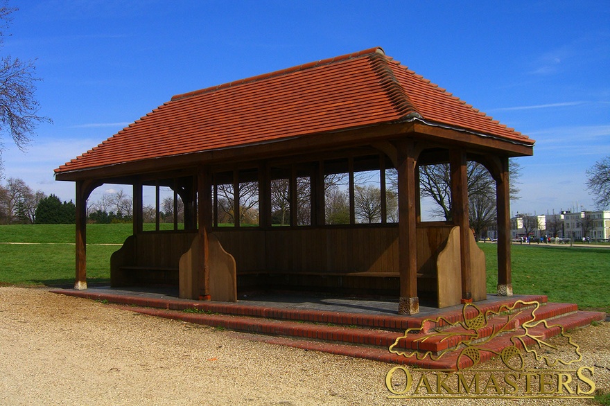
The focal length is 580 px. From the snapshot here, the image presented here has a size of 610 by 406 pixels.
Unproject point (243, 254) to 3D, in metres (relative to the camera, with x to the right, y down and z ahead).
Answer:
(-1.30, 1.10, 12.21)

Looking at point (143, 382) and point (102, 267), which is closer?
point (143, 382)

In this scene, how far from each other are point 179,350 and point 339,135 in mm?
3978

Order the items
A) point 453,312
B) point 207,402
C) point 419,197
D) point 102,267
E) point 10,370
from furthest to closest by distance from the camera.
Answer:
point 102,267, point 419,197, point 453,312, point 10,370, point 207,402

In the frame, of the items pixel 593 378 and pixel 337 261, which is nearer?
pixel 593 378

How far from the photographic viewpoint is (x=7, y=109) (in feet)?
66.8

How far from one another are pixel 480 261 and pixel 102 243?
112ft

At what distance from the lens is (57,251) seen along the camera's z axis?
3228cm

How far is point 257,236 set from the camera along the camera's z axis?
1248 cm

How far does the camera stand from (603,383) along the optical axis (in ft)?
20.7

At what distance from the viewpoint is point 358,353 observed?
24.7ft

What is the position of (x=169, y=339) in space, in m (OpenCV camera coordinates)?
(-2.11, 2.12, 8.97)

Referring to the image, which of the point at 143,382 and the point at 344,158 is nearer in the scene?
the point at 143,382

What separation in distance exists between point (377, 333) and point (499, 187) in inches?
186

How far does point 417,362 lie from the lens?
6.92m

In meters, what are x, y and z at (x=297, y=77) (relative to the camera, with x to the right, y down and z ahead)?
(-0.15, -2.62, 12.00)

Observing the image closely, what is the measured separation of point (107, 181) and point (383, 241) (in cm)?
776

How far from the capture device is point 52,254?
101 feet

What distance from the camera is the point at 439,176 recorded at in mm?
30359

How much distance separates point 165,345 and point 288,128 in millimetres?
4084

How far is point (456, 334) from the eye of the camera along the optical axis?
602 cm

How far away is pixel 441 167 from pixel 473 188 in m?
4.33

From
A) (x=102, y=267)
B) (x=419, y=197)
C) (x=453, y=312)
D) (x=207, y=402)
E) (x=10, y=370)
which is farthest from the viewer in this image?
(x=102, y=267)
